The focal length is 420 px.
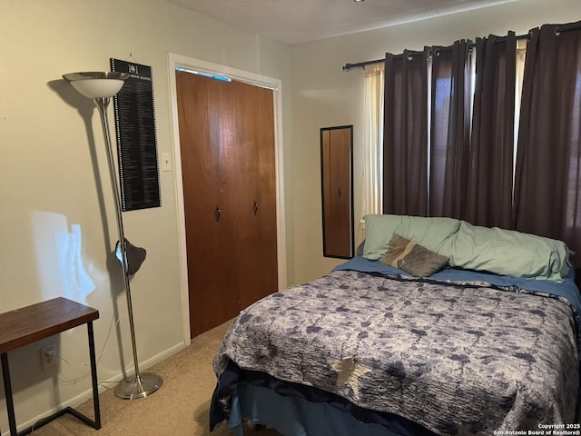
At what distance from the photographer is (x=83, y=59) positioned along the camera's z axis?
7.53 ft

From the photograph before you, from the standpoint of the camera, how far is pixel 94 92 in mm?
2064

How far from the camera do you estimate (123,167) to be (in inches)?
99.0

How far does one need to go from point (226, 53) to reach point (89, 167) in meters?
1.45

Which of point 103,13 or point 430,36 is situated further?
point 430,36

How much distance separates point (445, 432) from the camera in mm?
1473

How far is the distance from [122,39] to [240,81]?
3.62 feet

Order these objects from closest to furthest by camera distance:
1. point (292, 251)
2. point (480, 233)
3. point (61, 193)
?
point (61, 193)
point (480, 233)
point (292, 251)

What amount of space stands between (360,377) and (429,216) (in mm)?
1908

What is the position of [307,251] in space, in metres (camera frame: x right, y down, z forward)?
(0.16, 0.32, 4.08)

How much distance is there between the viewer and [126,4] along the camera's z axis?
248 centimetres

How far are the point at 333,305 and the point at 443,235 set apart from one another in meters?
1.13

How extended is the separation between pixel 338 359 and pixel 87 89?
67.8 inches

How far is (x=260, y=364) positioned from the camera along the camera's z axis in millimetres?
1890

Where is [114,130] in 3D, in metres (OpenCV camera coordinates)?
(-1.03, -0.51, 2.45)

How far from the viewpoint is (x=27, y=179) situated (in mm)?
2078

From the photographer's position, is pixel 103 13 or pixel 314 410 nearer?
pixel 314 410

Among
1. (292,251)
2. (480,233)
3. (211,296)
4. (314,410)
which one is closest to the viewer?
(314,410)

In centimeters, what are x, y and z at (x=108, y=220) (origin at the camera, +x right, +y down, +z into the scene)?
(-107, 1, 245)

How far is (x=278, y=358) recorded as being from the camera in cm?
184

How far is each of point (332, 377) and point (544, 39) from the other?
2499mm

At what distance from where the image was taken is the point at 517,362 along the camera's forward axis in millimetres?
1493

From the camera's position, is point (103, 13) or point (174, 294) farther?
point (174, 294)
